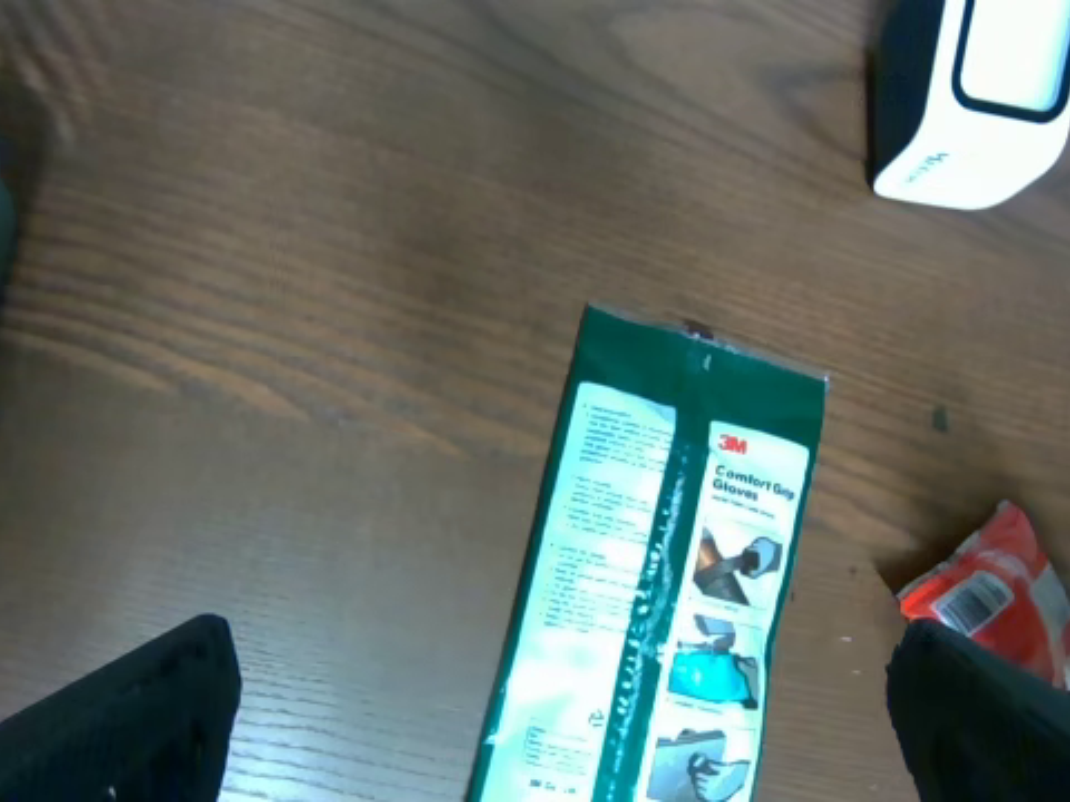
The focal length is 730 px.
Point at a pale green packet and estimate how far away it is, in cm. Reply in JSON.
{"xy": [629, 691], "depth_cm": 34.1}
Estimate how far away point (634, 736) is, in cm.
33.8
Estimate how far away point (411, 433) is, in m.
0.35
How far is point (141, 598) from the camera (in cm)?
31.3
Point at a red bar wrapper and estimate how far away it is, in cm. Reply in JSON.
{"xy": [990, 593], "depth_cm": 37.4}
